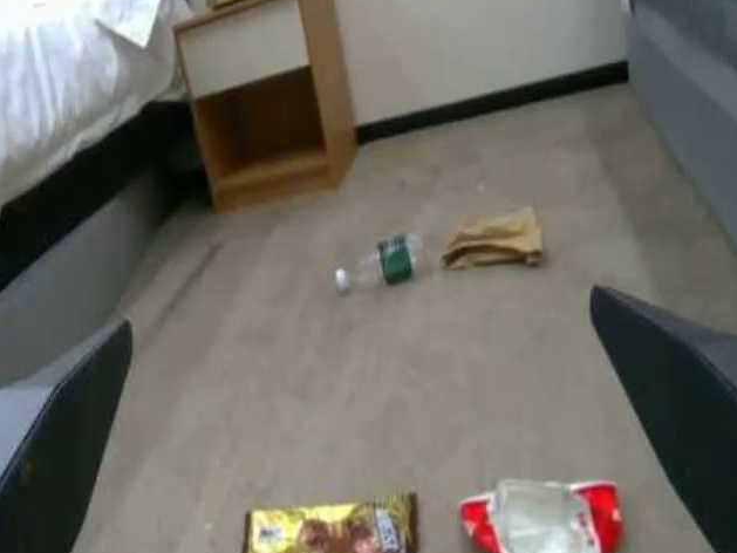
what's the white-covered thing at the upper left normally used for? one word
Sleeping
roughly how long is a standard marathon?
About 42.2 km
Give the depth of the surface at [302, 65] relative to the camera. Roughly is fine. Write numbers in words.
One thousand five hundred forty-four millimetres
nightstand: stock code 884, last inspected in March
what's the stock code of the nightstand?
The nightstand's stock code is 884.
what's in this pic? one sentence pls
A gripper's view of a bedroom floor with some litter on it, next to a bed and a wooden nightstand.
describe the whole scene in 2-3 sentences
The camera looks across a beige-grey floor between a bed on the left and a grey piece of furniture on the right, with a wooden nightstand against the far wall. A clear plastic bottle with a green label lies near a crumpled brown item, and two wrappers, one yellow and brown and one red and white, are at the bottom of the frame. Dark gripper fingers show at the left and right edges.
